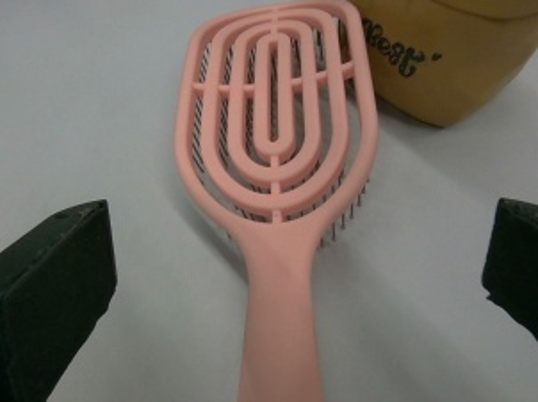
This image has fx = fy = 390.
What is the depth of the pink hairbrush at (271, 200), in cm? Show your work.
Actual size ≈ 5.5 cm
Edges: (195, 200), (358, 200)
Apparent size = 358 − 195 = 163 px
Distance from the camera = focal length × actual size / apparent size = 390 × 5.5 / 163 = 13.2 cm
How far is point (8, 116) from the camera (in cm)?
19.1
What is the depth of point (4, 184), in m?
0.172
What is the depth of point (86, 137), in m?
0.182
